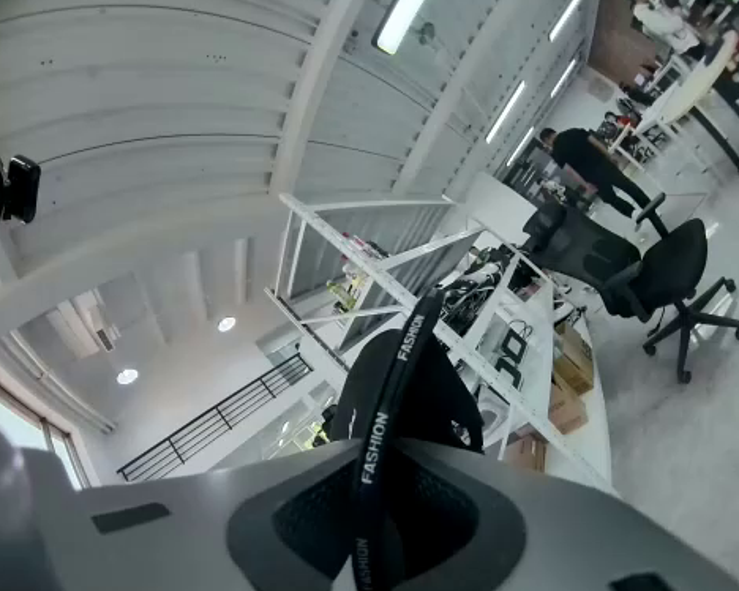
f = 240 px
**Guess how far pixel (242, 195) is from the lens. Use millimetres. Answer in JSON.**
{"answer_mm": 1786}

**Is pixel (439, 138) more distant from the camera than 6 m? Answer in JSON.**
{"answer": false}

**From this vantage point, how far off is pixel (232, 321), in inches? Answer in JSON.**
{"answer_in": 245.3}

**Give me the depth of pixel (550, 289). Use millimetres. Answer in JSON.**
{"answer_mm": 1763}

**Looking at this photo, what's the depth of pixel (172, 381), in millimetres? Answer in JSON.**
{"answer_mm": 5347}

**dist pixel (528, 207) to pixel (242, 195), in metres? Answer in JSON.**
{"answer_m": 5.300}

